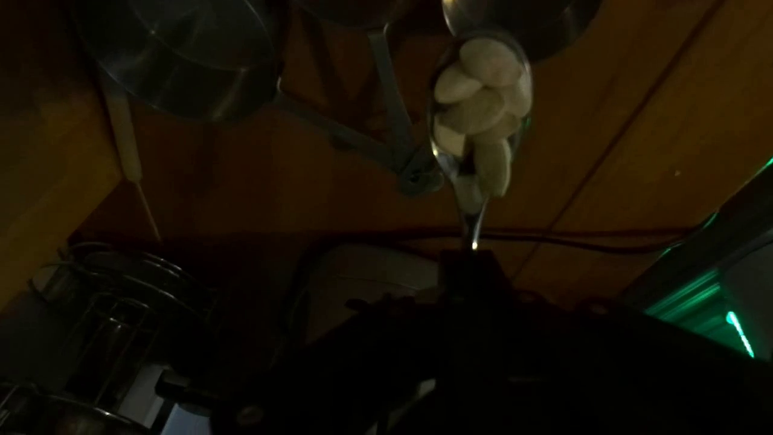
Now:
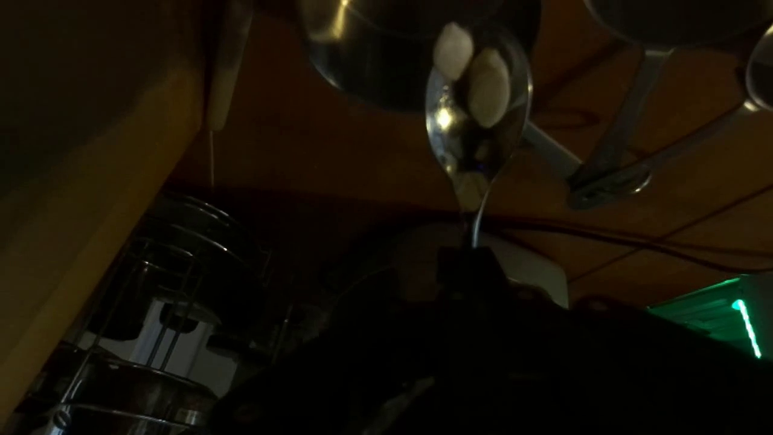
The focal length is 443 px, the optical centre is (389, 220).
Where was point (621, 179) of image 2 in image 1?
[426, 157]
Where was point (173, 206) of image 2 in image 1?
[126, 262]
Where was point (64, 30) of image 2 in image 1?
out of view
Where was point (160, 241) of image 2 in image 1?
[118, 296]
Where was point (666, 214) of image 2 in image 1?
[535, 201]
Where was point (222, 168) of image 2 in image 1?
[159, 220]
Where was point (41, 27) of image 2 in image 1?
out of view
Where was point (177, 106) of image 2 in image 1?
[77, 155]
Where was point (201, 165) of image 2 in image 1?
[143, 220]
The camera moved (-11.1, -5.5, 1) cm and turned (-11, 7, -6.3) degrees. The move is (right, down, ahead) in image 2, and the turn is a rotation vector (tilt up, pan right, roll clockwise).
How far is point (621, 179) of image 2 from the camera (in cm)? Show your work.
Same point in image 1: (426, 157)
Lens distortion: small
Without the rotation = (426, 157) rotated by (11, -7, 6.3) degrees = (384, 69)
Shift in x = 384 − 621 = -237 px
Pixels from centre = 384 − 389 = -5 px
Depth = (focal length × move right − pixels from centre × move ahead) / shift = (443 × (-11.1) − (-5) × 1) / (-237) = (-4917.3 − (-5)) / (-237) = -4912.3 / (-237) = 20.7 cm
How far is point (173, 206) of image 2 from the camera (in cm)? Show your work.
Same point in image 1: (126, 262)
Lens distortion: small
Without the rotation = (126, 262) rotated by (11, -7, 6.3) degrees = (46, 142)
Shift in x = 46 − 173 = -127 px
Pixels from centre = 46 − 389 = -343 px
Depth = (focal length × move right − pixels from centre × move ahead) / shift = (443 × (-11.1) − (-343) × 1) / (-127) = (-4917.3 − (-343)) / (-127) = -4574.3 / (-127) = 36.0 cm
